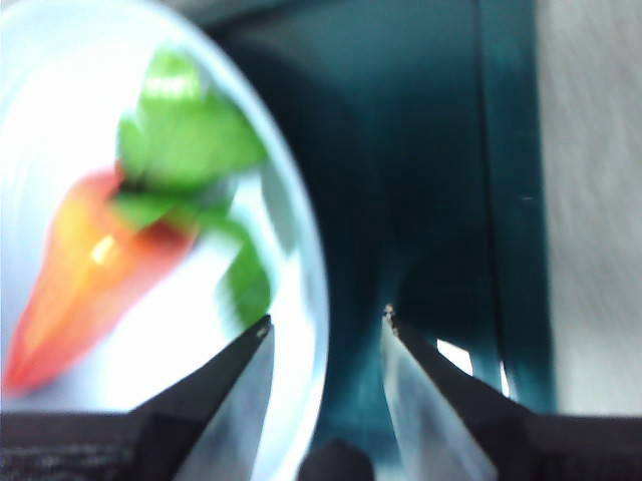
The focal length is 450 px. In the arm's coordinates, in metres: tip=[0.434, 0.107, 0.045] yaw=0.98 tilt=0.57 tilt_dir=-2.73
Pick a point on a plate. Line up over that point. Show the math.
Plate: pixel (302, 302)
Where the gripper would land: (366, 327)
Offset right in the picture ≈ -0.020 m
Offset up in the picture ≈ 0.007 m
Picture right, in the arm's axes = (cos(yaw), sin(yaw)) = (cos(0.98), sin(0.98)) = (0.557, 0.830)
Picture up, in the arm's axes = (-sin(yaw), cos(yaw)) = (-0.830, 0.557)
Move = offset right × picture right + offset up × picture up = -0.020 × (0.557, 0.830) + 0.007 × (-0.830, 0.557) = (-0.017, -0.013) m
New position = tip + move = (0.434, 0.107) + (-0.017, -0.013) = (0.417, 0.094) m
Length of the move = √((-0.017)² + (-0.013)²) = 0.021 m
Already lined up (within 0.02 m)? 0.021 ≥ 0.02, so no
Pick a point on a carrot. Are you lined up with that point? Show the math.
Carrot: pixel (85, 276)
Where the gripper would land: (366, 327)
Offset right in the picture ≈ -0.073 m
Offset up in the picture ≈ 0.016 m
Picture right, in the arm's axes = (cos(yaw), sin(yaw)) = (cos(0.98), sin(0.98)) = (0.557, 0.830)
Picture up, in the arm's axes = (-sin(yaw), cos(yaw)) = (-0.830, 0.557)
Move = offset right × picture right + offset up × picture up = -0.073 × (0.557, 0.830) + 0.016 × (-0.830, 0.557) = (-0.054, -0.052) m
New position = tip + move = (0.434, 0.107) + (-0.054, -0.052) = (0.380, 0.055) m
Length of the move = √((-0.054)² + (-0.052)²) = 0.075 m
Lined up (within 0.02 m)? 0.075 ≥ 0.02, so no
